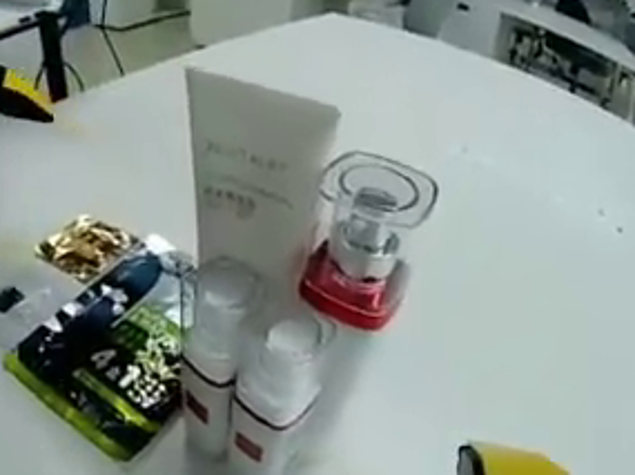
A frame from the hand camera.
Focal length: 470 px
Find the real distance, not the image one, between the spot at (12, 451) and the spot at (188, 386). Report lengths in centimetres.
12.2
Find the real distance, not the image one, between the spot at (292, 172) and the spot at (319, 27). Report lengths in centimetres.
95.1
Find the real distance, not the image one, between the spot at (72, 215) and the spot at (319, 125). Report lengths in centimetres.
30.9
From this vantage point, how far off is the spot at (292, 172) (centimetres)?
16.3
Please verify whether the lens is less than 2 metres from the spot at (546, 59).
No.
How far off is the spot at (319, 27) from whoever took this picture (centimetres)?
100.1
